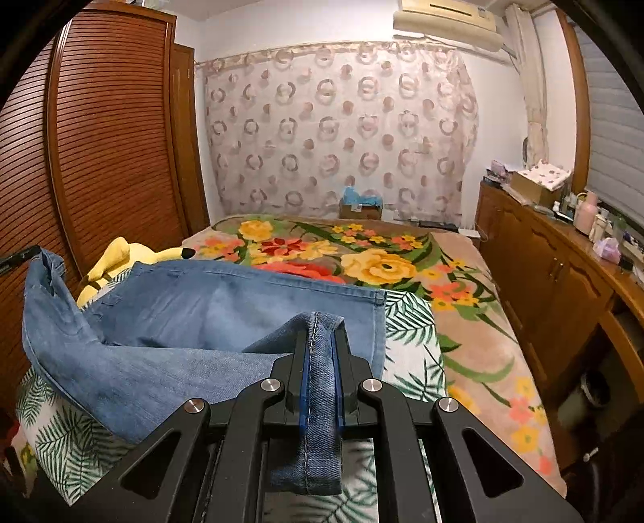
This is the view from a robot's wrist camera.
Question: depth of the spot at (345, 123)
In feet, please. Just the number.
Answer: 4.3

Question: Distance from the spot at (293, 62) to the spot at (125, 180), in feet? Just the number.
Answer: 3.9

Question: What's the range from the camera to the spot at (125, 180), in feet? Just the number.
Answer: 2.4

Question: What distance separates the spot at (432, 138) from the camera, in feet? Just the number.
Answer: 4.2

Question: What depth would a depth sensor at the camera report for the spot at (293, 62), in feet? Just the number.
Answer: 3.7

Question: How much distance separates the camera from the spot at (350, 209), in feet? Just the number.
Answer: 4.9

